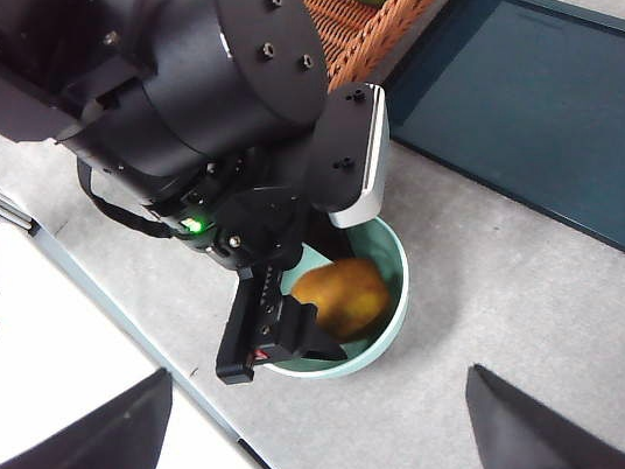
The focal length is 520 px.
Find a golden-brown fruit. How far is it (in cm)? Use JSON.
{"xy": [348, 291], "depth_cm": 32.7}
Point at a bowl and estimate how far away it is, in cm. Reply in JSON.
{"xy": [373, 240], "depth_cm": 34.8}
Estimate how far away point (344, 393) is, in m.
0.359
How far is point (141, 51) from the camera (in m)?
0.172
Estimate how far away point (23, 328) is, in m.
0.475
